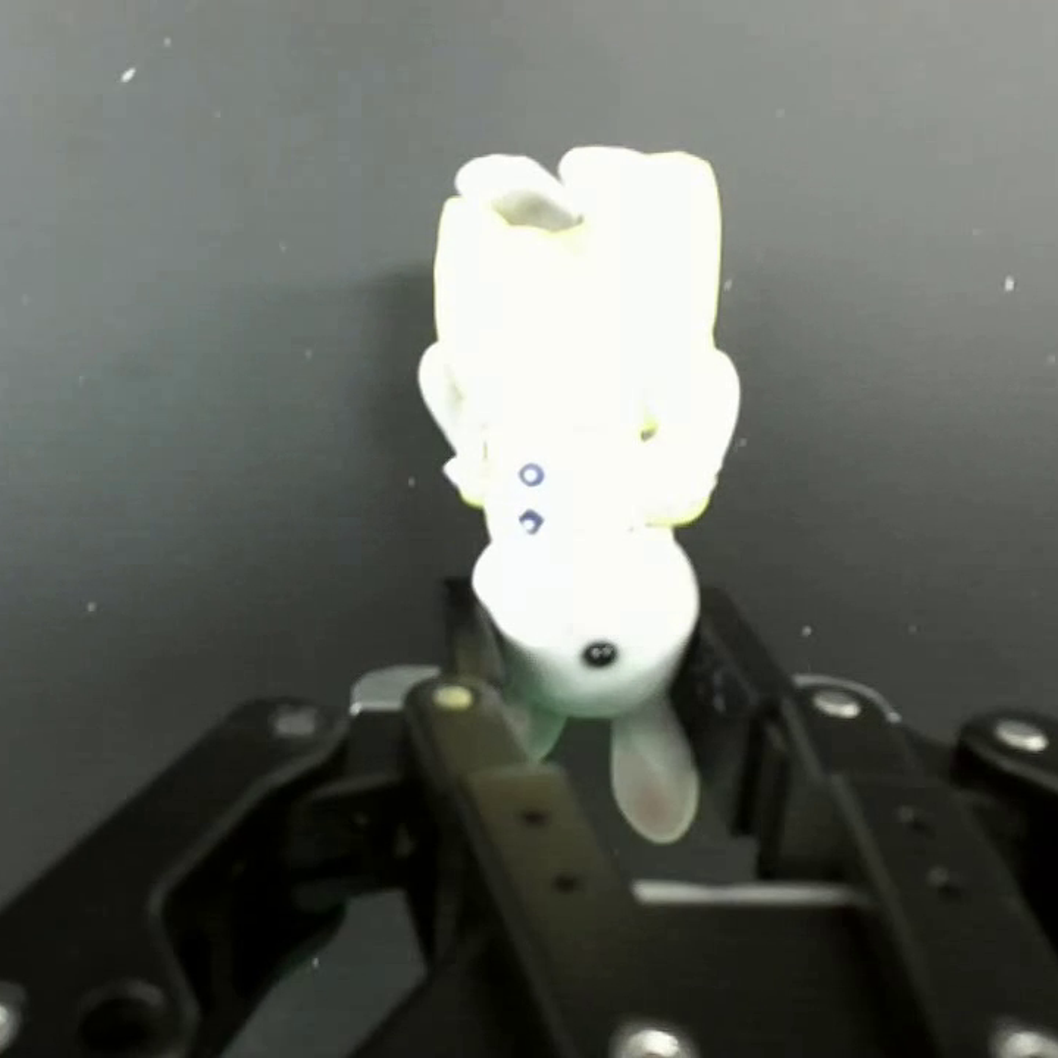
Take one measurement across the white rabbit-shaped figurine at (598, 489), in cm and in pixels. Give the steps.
Physical size ~ 3.7 cm
Edge pixels: (447, 474), (707, 501)
Size in the image = sqrt((707 - 447)**2 + (501 - 474)**2) = 261 px
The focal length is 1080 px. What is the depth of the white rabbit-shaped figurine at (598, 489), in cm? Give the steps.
Depth = focal length * physical size / size in the image = 1080 * 3.7 / 261 = 15.3 cm
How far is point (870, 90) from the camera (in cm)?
18.4
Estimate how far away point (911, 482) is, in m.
0.201
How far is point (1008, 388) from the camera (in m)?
0.197
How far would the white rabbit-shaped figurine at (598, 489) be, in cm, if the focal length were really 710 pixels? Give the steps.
Depth = focal length * physical size / size in the image = 710 * 3.7 / 261 = 10.1 cm
